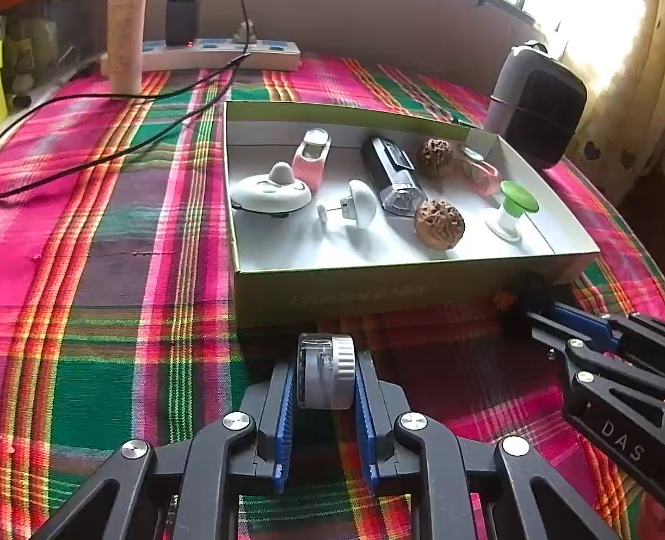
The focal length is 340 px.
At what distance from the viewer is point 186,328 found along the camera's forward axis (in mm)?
127

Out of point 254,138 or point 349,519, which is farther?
point 254,138

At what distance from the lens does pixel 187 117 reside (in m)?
0.226

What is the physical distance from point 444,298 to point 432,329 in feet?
0.053

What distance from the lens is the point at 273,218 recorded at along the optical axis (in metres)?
0.175

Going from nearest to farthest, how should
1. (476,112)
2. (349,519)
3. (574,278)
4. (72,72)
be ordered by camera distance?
(349,519) < (574,278) < (72,72) < (476,112)

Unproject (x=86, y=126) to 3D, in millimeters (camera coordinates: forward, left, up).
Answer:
(206, 205, 121)

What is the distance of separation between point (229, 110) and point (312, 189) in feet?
0.260

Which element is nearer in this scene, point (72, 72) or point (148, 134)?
point (148, 134)

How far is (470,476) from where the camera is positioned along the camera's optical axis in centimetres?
6.2

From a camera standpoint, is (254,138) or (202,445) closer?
(202,445)

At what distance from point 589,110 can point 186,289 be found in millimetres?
916

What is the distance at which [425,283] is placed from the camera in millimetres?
139

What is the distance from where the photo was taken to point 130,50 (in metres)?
0.216

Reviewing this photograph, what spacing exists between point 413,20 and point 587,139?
0.516 metres

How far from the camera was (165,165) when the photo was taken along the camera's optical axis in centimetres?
19.1

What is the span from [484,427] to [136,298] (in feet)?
0.535

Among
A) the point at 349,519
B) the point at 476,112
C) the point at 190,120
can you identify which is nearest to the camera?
the point at 349,519

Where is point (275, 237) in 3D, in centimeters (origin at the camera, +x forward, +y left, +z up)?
(16.7, 2.9, 1.6)

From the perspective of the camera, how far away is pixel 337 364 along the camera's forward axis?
4.11 inches

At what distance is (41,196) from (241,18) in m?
0.462

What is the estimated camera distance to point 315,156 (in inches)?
7.66

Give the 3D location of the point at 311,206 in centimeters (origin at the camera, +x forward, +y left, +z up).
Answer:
(18.8, 1.2, 3.6)
